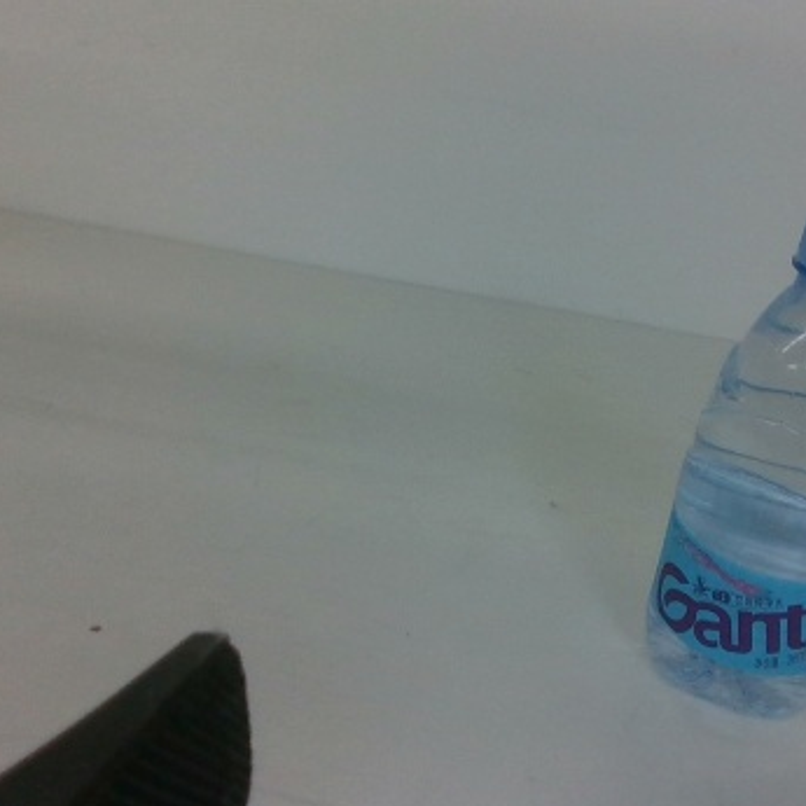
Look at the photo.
[INFO] the bottle at 790,463 left or right of hand: right
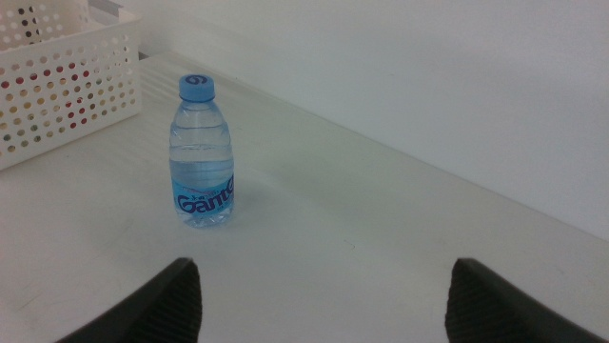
[INFO] the blue cap left or right of hand: left
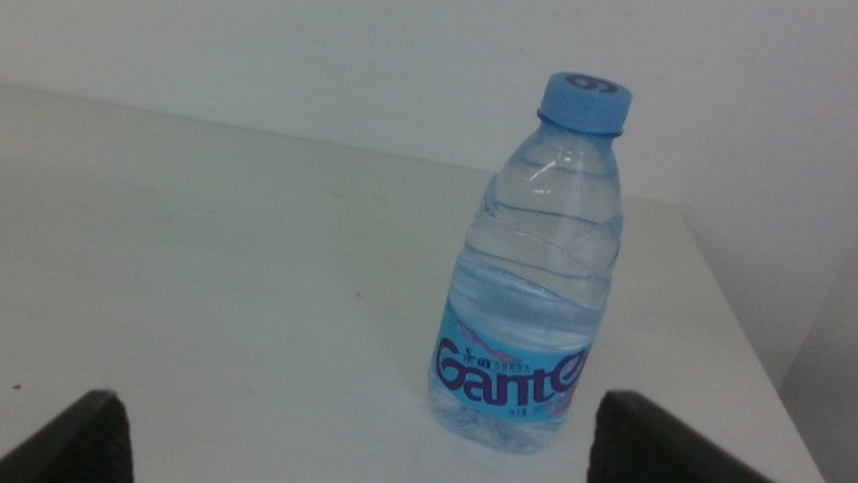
[INFO] the blue cap left or right of hand: right
